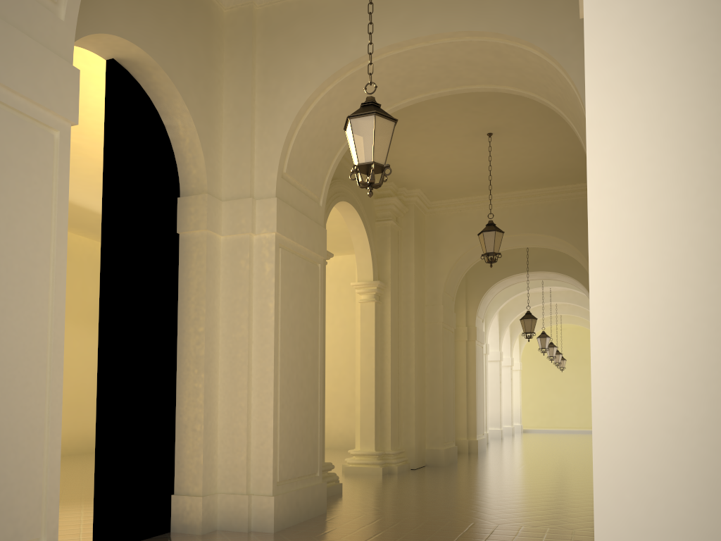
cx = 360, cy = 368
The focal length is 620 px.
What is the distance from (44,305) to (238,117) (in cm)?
431

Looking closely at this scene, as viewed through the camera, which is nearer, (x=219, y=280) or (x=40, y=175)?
(x=40, y=175)

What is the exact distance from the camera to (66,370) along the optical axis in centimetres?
1842

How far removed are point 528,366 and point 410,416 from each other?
27819 millimetres

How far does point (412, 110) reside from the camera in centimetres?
1071

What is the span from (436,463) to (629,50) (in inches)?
541

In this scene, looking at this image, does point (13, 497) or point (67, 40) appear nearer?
point (13, 497)

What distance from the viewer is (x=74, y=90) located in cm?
457

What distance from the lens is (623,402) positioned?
5.99ft

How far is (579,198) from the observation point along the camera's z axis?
47.1 ft

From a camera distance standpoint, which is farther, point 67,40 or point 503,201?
point 503,201

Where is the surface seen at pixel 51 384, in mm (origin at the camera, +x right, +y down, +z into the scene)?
(-2196, 114, 4376)

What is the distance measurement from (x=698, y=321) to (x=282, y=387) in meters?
6.12

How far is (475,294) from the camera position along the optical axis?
19.7m

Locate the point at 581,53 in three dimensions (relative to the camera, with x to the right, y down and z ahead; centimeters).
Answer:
(225, -322, 629)

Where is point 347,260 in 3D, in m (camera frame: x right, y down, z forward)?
(-0.45, -3.73, 21.34)

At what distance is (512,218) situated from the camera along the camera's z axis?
48.9 feet

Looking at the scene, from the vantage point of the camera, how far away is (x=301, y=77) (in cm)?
746

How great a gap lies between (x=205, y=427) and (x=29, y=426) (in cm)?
310

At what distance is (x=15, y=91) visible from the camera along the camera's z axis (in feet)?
13.5

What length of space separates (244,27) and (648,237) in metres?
7.38

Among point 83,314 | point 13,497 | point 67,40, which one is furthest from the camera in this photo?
point 83,314

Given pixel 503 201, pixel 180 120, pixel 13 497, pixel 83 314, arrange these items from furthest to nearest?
1. pixel 83 314
2. pixel 503 201
3. pixel 180 120
4. pixel 13 497
